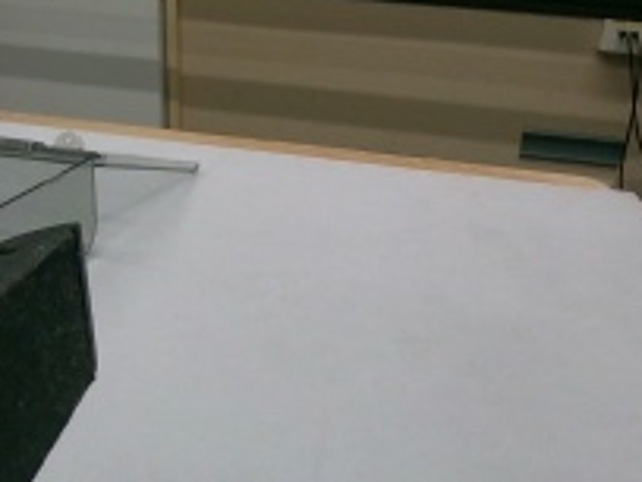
need distance the surface at (517, 33) to the surface at (287, 247)
In cm, please.
Answer:
116.4 cm
What depth would a depth sensor at the camera report for the surface at (618, 392), in cm?
Answer:
23.0 cm
How much distance lies between the surface at (121, 294) and the surface at (618, 392), point to point, in cm?
Answer:
18.8 cm
Which is the far one, the surface at (287, 247) or the surface at (618, 48)?
Answer:
the surface at (618, 48)
I'd like to know how much farther the surface at (517, 33) is than the surface at (121, 294) from where the camera is. In cm, please.
Answer:
105.7 cm
